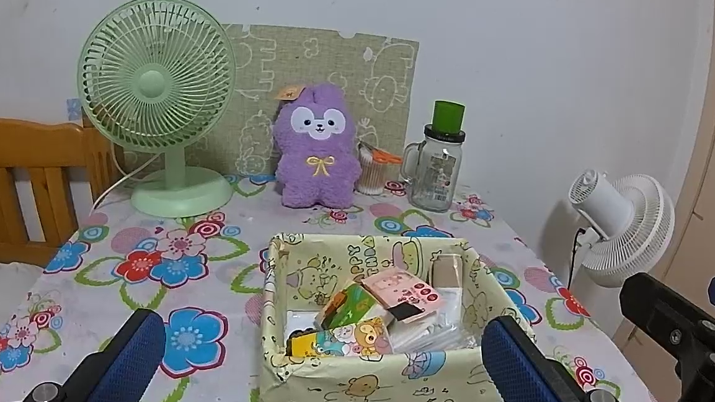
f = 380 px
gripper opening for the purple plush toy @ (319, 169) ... 120 millimetres
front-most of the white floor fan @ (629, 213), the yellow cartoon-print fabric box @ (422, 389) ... the yellow cartoon-print fabric box
